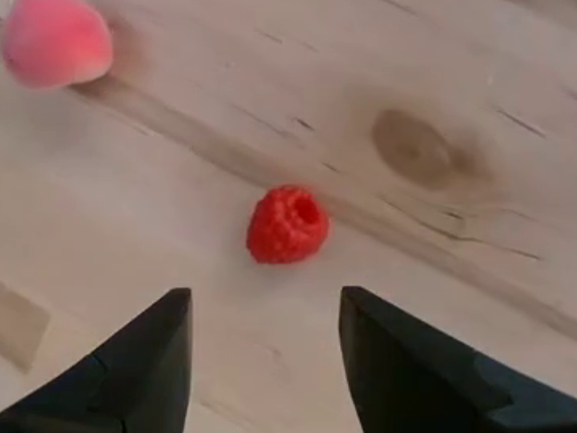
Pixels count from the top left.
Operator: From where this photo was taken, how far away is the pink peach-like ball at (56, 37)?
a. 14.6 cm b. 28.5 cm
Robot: a.
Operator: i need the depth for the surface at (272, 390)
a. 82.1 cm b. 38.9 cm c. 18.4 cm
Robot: c.
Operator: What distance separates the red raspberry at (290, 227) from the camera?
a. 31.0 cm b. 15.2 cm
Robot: b.
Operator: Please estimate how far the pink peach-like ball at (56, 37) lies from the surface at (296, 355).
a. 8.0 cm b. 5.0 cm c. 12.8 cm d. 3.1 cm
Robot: c.
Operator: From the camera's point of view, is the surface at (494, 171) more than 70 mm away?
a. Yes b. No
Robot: a.
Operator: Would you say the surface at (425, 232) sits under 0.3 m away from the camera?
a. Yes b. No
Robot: a.
